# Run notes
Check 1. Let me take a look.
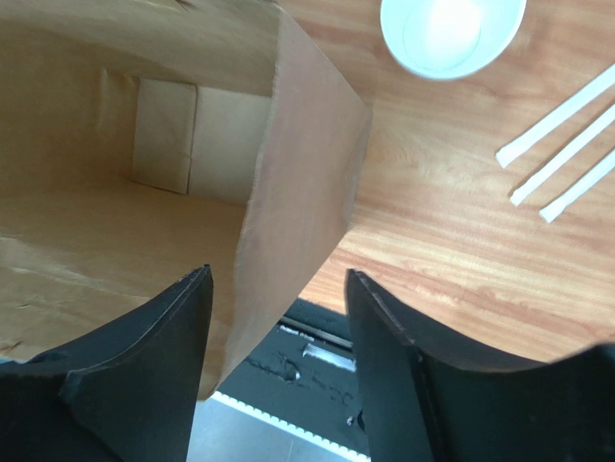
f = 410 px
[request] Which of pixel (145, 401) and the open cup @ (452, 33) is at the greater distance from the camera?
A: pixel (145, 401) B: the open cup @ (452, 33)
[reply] B
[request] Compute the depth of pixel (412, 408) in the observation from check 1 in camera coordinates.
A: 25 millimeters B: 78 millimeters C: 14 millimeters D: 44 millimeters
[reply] B
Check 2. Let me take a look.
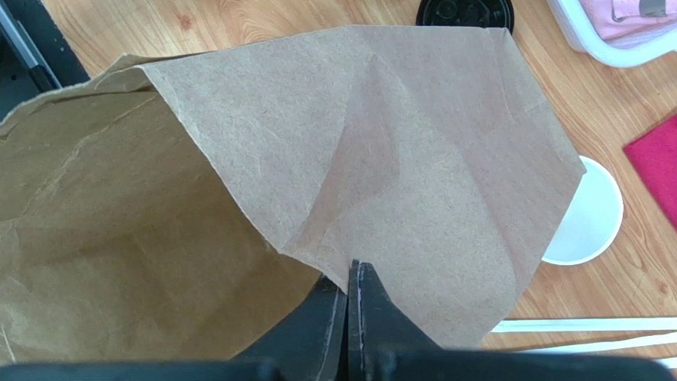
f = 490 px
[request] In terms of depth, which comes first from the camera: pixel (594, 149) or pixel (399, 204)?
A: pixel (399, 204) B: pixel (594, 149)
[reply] A
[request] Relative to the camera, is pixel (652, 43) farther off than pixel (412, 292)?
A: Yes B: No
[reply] A
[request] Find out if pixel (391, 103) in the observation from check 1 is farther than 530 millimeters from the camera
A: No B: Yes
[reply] A
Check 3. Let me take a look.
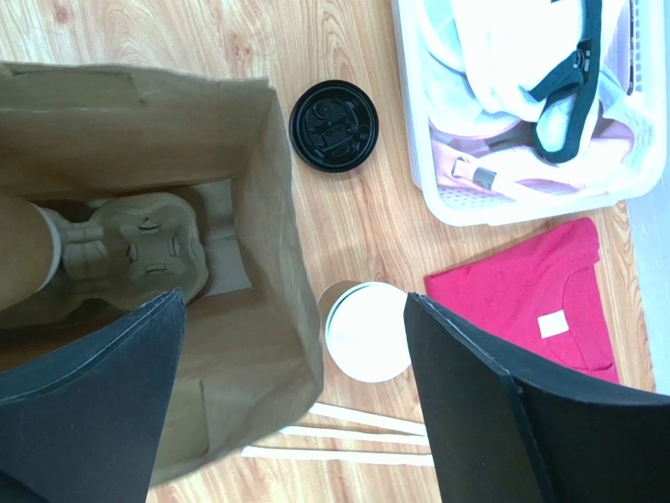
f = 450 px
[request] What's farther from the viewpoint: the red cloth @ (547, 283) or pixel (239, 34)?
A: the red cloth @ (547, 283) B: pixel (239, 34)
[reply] A
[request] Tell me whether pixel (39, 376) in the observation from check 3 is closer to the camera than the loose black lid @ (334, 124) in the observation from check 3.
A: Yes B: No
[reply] A
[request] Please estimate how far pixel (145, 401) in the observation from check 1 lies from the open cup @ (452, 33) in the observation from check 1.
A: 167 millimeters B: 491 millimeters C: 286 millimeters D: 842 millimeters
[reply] C
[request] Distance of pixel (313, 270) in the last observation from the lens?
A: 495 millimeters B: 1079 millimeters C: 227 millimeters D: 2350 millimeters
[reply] A
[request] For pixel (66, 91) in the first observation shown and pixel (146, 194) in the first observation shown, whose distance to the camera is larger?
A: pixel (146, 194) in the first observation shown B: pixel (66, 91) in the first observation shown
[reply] A
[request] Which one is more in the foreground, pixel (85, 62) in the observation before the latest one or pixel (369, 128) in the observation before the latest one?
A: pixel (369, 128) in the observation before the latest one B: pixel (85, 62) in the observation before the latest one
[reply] A
